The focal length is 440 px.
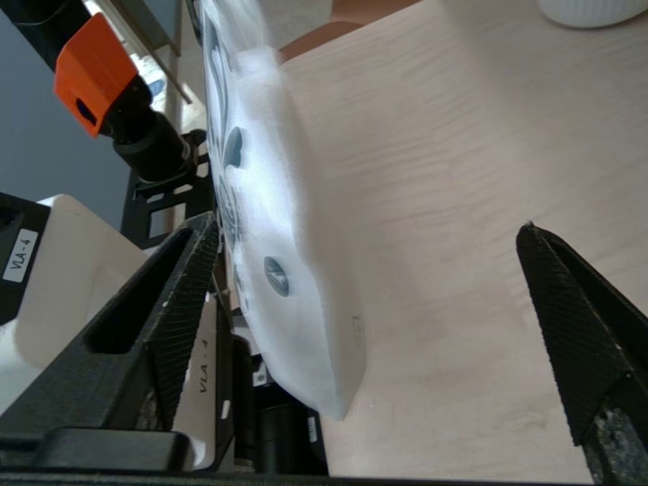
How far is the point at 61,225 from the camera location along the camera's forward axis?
32.5 centimetres

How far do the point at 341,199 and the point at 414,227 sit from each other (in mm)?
63

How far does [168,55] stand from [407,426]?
2.593 metres

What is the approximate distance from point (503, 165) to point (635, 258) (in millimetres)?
99

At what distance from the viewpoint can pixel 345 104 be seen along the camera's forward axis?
0.383 metres

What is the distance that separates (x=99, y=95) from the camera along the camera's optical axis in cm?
57.6

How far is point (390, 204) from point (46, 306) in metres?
0.242

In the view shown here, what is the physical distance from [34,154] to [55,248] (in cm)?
90.1

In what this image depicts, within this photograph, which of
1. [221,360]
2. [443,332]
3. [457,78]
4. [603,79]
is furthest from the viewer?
[221,360]

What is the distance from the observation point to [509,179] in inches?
10.96

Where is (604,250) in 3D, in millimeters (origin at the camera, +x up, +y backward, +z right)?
(-4, -230, 153)

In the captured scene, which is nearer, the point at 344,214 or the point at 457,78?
the point at 344,214

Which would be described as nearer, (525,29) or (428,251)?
(428,251)

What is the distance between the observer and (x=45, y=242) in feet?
1.010

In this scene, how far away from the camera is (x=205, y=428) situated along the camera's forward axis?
0.444m

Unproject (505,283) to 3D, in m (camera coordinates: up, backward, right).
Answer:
(-0.022, -0.238, 0.102)

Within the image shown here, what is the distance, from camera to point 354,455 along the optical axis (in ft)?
0.696

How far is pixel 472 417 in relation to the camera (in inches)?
8.02

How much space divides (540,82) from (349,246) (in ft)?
0.616

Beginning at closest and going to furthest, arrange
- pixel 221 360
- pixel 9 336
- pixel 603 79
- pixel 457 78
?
1. pixel 9 336
2. pixel 603 79
3. pixel 457 78
4. pixel 221 360

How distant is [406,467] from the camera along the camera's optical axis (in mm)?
201

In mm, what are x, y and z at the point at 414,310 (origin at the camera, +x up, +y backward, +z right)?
(-39, -247, 53)

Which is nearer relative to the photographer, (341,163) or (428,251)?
(428,251)
